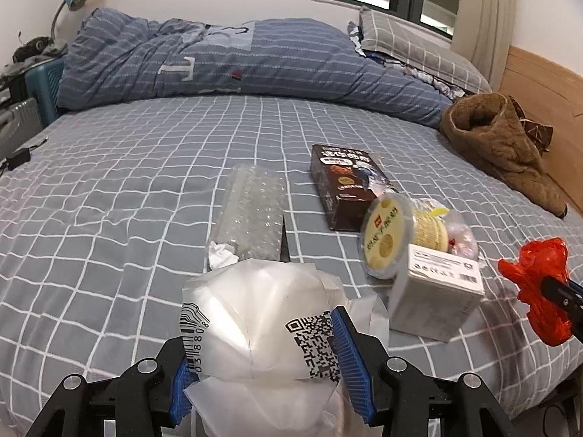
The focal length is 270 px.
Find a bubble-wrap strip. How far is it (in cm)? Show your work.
Location: (253, 210)
Endpoints: (220, 212), (283, 212)
Size in the image = 283 − 220 = 63 px
True size ≈ 6.7 cm
Depth = focal length × true size / size in the image = 270 × 6.7 / 63 = 28.7 cm
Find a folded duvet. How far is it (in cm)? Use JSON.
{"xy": [238, 66], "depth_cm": 69.9}
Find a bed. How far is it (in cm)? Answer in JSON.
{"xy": [89, 208], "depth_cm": 30.5}
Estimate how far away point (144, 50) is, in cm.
66.0
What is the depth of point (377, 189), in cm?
29.8
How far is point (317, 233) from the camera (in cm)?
30.8
